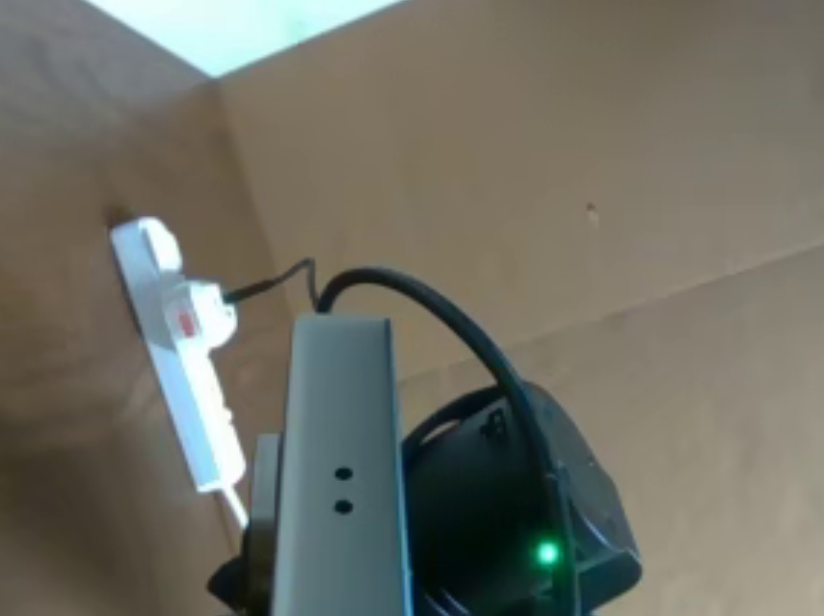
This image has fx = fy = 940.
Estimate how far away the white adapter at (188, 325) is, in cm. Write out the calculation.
Real span ~ 20.9 cm
Endpoints: (151, 218), (241, 474)
Span in the image = sqrt((241 - 151)**2 + (474 - 218)**2) = 271 px
Depth = focal length * real span / span in the image = 940 * 20.9 / 271 = 72.5 cm
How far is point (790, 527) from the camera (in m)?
1.00
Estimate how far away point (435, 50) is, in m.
1.06
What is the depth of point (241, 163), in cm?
112.2
